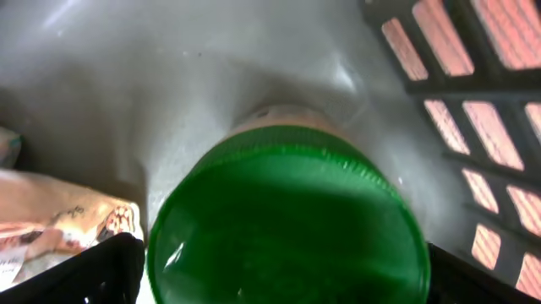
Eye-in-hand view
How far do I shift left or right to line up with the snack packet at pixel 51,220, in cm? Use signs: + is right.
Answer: -9.3
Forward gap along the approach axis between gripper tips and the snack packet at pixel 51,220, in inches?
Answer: 0.8
